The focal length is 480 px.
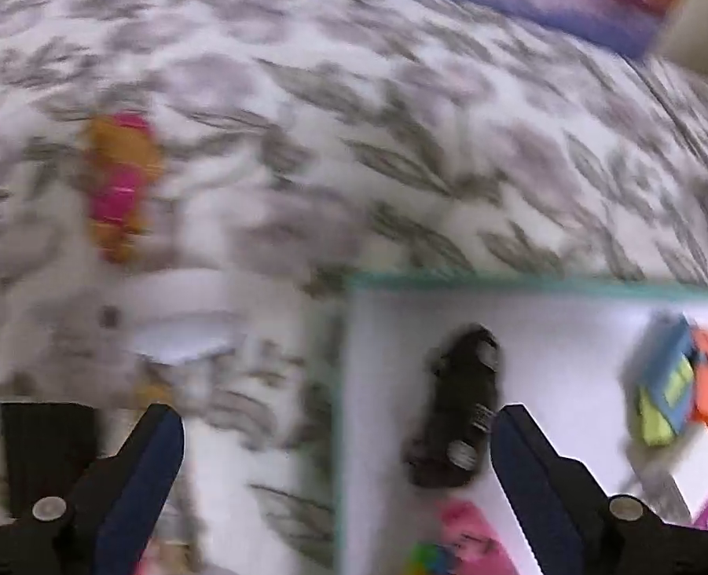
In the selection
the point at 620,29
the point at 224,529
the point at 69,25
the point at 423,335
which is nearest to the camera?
the point at 224,529

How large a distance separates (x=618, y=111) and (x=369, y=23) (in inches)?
8.37

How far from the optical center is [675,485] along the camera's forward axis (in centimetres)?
19.5

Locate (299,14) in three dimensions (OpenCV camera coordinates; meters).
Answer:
(-0.038, -0.202, 0.316)

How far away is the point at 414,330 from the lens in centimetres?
23.2

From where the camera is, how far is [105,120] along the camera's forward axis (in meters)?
0.21

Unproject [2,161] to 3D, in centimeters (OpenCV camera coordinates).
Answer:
(-21.7, -7.9, 23.4)

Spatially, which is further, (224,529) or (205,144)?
(205,144)

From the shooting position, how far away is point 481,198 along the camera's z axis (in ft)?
0.89

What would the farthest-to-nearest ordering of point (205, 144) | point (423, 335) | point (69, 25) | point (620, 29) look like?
point (620, 29), point (69, 25), point (205, 144), point (423, 335)

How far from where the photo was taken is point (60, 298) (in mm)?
212

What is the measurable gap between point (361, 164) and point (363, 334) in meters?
0.10

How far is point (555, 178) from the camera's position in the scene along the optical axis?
0.29 m

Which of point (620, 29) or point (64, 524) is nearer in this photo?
point (64, 524)

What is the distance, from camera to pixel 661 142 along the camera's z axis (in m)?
0.33

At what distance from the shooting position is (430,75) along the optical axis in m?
0.31

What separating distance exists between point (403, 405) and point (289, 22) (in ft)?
0.89

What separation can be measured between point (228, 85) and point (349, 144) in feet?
0.27

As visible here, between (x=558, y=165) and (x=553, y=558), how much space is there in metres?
0.28

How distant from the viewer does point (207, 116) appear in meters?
0.27

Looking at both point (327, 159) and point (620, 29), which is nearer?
point (327, 159)

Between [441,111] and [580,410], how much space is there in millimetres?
199

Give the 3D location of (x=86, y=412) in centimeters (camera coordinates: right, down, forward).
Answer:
(-11.1, 5.2, 17.4)
